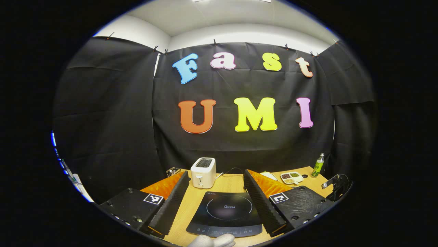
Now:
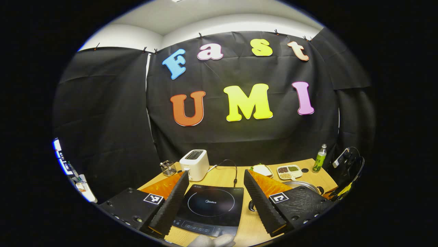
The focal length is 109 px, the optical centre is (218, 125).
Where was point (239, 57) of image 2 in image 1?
[251, 70]
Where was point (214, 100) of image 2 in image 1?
[224, 110]
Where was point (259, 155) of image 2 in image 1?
[263, 163]
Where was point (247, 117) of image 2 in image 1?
[255, 128]
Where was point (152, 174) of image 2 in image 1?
[152, 180]
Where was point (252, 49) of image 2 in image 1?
[263, 63]
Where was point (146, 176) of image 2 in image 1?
[145, 182]
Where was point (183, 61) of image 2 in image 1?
[195, 67]
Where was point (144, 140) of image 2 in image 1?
[146, 144]
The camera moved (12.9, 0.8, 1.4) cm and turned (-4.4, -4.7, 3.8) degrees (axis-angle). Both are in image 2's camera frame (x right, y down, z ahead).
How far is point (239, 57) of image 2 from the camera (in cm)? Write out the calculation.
Match in image 1: (251, 70)
Lens distortion: too large to triangulate
Depth ≈ 69.0 cm
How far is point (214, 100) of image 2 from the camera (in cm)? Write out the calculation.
Match in image 1: (224, 110)
Lens distortion: small
With the camera's turn undone = (224, 110) rotated by (4.4, 4.7, -3.8) degrees = (232, 101)
Shift in x = 232 - 214 = 18 px
Pixels from centre = 232 - 218 = 14 px
Depth = (focal length * move right - pixels from centre * move ahead) / shift = (109 * 12.9 - 14 * 1.4) / 18 = (1406.1 - 19.6) / 18 = 1386.5 / 18 = 77.0 cm
